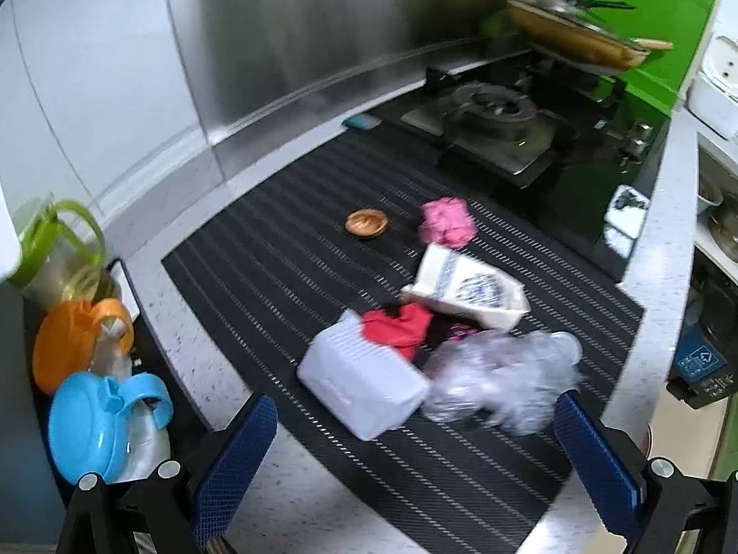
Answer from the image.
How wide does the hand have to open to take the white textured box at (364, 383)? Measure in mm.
76 millimetres wide.
